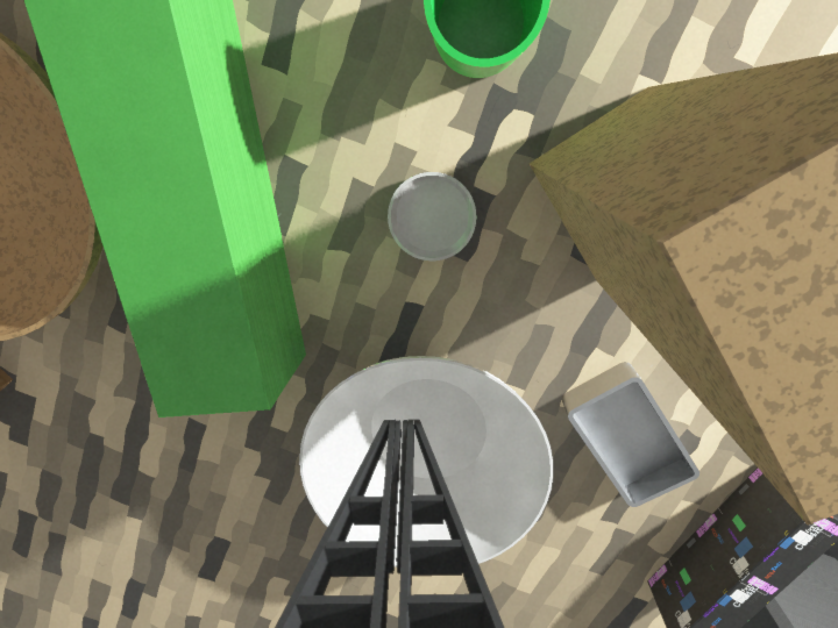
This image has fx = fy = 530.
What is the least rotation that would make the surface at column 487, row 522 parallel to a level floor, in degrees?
55

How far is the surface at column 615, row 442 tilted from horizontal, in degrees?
0

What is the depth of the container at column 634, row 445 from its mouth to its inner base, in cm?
1.9

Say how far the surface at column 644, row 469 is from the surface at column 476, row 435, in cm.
12.0

